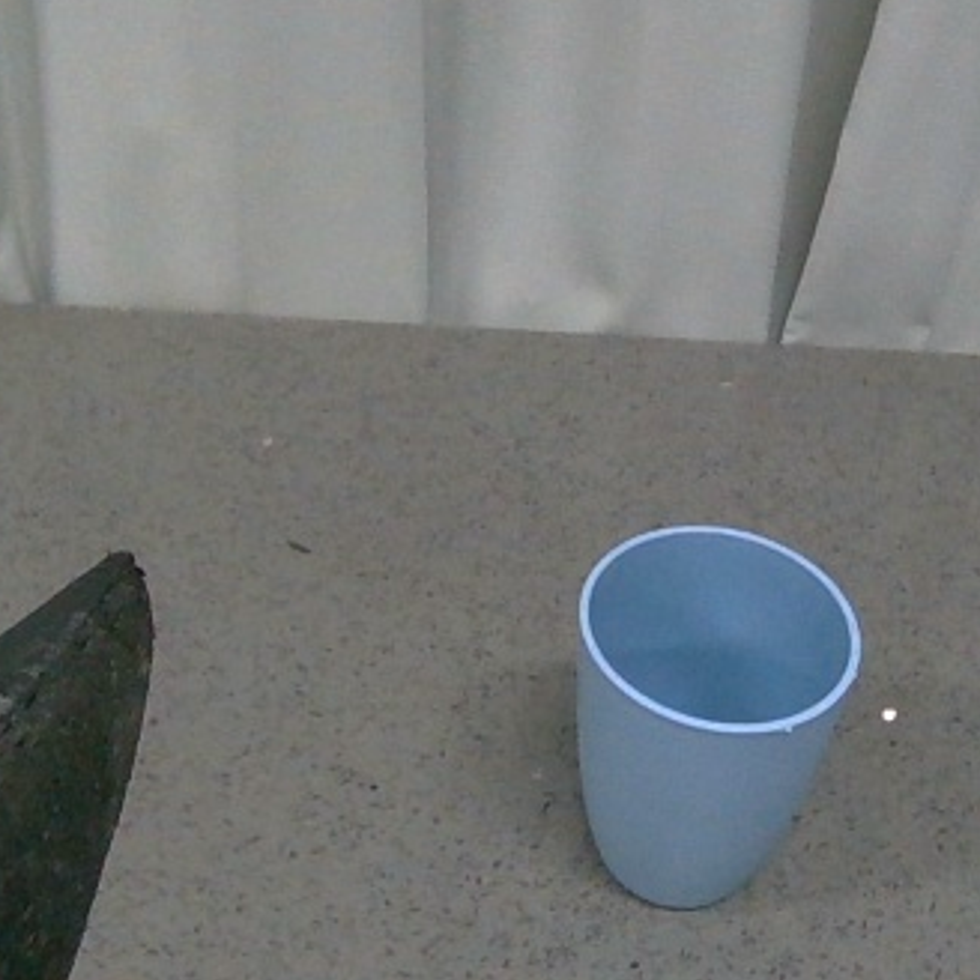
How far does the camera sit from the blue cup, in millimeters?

The blue cup is at a depth of 391 millimeters.

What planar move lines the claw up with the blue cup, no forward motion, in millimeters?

Aligning the claw with the blue cup in the gripper's frame takes 53 millimeters to the right and 210 millimeters down.

